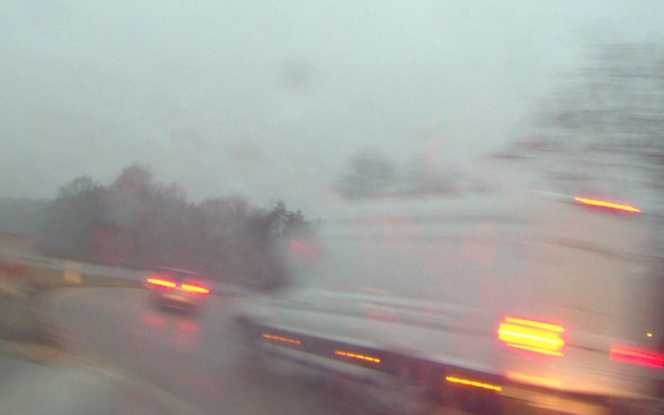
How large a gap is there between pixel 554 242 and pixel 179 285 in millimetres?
17205

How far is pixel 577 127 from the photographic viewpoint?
49.8 feet

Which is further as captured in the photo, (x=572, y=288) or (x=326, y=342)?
(x=326, y=342)

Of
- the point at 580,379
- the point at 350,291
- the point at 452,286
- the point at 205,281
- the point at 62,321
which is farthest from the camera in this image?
the point at 205,281

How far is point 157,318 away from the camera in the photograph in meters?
21.9

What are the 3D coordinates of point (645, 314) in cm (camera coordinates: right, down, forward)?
(323, 107, 701)

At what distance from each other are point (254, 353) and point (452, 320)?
13.9ft

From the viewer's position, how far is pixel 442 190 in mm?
7910

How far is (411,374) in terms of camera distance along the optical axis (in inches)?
304

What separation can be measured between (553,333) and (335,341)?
333 cm

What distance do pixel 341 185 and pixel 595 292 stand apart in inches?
156

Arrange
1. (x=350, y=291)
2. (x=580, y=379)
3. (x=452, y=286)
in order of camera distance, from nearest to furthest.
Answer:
1. (x=580, y=379)
2. (x=452, y=286)
3. (x=350, y=291)

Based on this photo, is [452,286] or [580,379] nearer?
[580,379]

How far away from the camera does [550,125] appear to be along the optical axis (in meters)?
15.1

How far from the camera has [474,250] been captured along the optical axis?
739 cm

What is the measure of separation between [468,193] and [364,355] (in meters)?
2.46

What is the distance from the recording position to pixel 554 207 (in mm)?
6737

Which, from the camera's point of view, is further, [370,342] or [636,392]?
[370,342]

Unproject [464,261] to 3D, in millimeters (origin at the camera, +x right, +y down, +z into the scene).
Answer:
(1460, 572, 7469)

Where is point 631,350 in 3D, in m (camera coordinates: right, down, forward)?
(2.99, 1.38, 6.76)

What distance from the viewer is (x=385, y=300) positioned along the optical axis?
8.37m

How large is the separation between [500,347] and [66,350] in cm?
524

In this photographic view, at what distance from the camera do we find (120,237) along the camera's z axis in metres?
10.0
